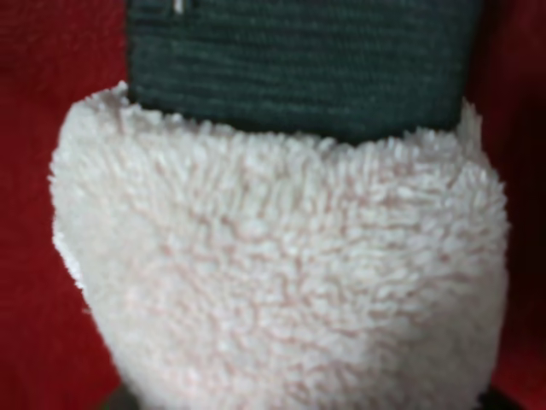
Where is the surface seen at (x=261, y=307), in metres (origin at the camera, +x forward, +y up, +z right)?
(0.067, -0.014, -0.001)

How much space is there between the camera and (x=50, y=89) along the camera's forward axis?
113 millimetres

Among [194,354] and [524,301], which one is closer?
[194,354]

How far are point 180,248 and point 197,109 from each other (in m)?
0.02

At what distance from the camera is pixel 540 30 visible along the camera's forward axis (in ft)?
0.30

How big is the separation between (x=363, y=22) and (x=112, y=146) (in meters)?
0.04

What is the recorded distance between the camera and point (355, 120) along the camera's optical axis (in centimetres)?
7.0

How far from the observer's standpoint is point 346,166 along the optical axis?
0.07 meters

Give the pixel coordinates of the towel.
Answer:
(281,273)

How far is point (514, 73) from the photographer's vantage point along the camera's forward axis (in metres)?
0.10

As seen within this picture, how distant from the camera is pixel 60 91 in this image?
112 millimetres

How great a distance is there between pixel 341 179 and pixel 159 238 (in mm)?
25

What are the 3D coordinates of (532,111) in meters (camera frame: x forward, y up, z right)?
(0.097, 0.017, 0.048)

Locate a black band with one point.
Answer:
[299, 60]

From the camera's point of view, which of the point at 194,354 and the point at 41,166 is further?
the point at 41,166

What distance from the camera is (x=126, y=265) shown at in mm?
70

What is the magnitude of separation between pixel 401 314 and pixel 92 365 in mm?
88

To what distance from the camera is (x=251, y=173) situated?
6.7 centimetres

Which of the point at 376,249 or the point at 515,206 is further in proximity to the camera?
the point at 515,206
